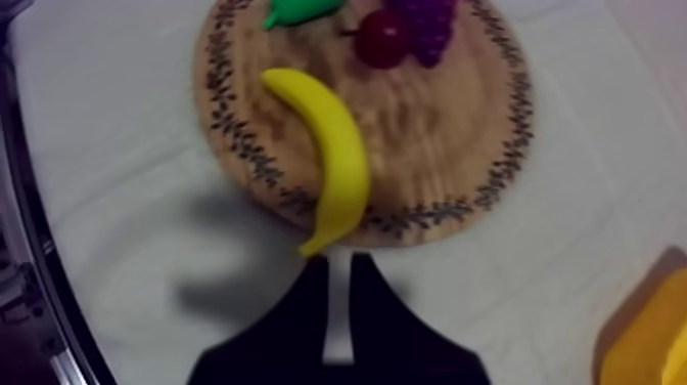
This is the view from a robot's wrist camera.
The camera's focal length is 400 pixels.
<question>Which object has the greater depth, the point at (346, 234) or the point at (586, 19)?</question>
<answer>the point at (586, 19)</answer>
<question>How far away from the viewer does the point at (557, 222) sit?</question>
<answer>33.4 cm</answer>
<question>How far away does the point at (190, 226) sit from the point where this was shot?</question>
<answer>27.7 cm</answer>
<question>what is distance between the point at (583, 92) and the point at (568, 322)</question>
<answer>23.9 cm</answer>
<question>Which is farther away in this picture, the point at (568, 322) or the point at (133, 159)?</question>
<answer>the point at (568, 322)</answer>
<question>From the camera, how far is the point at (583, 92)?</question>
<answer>36.9 cm</answer>
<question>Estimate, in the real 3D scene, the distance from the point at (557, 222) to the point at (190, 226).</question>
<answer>31.5 cm</answer>
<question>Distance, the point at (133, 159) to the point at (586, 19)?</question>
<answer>50.9 cm</answer>
